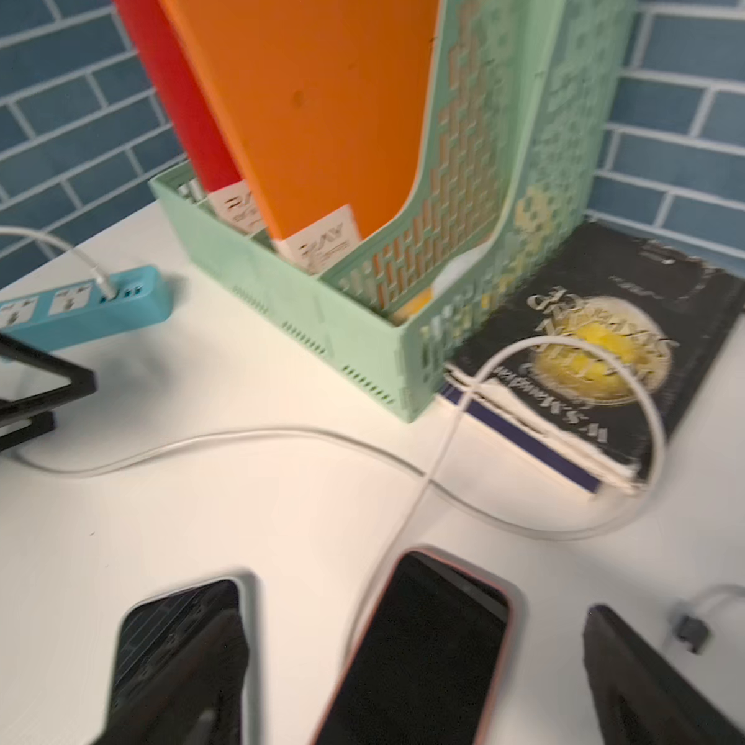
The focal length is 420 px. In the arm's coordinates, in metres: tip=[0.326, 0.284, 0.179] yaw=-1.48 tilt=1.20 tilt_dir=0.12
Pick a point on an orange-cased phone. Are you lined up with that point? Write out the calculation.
Orange-cased phone: pixel (421, 650)
Going straight down, the gripper lands at: (427, 710)
Offset right in the image: about -0.002 m
Offset up in the image: about 0.023 m
Image right, in the arm's axes = (cos(yaw), sin(yaw)) = (cos(-1.48), sin(-1.48)) = (0.091, -0.996)
Image up, in the arm's axes = (-sin(yaw), cos(yaw)) = (0.996, 0.091)
Move = offset right * image right + offset up * image up = -0.002 * (0.091, -0.996) + 0.023 * (0.996, 0.091) = (0.023, 0.004) m
Target = tip + move = (0.326, 0.284) + (0.023, 0.004) = (0.349, 0.288) m
Distance to move = sqrt(0.023^2 + 0.004^2) = 0.023 m
Lined up (within 0.02 m)? 0.023 >= 0.02, so no
